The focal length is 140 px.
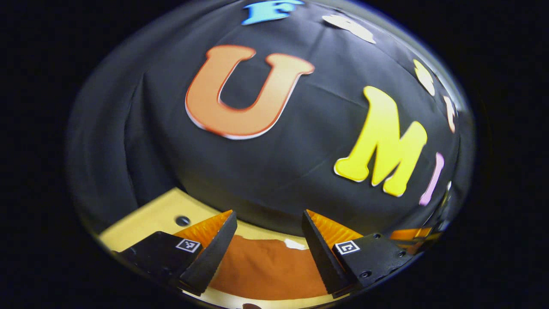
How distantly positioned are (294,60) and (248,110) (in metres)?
0.179

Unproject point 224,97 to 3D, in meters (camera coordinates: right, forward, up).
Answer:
(-0.114, 0.279, 0.158)

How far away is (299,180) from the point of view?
0.304m

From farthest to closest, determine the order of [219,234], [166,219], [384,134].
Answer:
1. [166,219]
2. [384,134]
3. [219,234]

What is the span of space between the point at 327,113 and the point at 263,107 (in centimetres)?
13.8

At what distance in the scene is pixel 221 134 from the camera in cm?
29.9

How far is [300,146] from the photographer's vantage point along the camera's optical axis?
0.286 m

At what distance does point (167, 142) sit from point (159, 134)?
0.051 meters

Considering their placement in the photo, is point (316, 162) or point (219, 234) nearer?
point (219, 234)

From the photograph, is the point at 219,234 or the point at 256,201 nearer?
the point at 219,234

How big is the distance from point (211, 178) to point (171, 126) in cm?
20.6

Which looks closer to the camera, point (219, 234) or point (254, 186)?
point (219, 234)

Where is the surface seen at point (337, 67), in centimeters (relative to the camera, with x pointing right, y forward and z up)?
(15.3, 23.7, 24.5)

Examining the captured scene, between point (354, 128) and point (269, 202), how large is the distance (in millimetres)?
289

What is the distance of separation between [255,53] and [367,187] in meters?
0.485

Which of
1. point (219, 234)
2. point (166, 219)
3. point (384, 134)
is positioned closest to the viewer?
point (219, 234)

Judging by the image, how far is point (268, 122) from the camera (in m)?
0.282

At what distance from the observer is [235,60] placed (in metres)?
0.256

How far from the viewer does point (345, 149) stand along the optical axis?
27.5 cm

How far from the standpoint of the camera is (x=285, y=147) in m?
0.290

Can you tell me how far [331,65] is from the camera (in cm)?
23.7

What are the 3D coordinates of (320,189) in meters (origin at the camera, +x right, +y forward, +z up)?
(0.111, 0.304, -0.088)

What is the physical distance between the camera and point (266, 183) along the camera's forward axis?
1.036ft
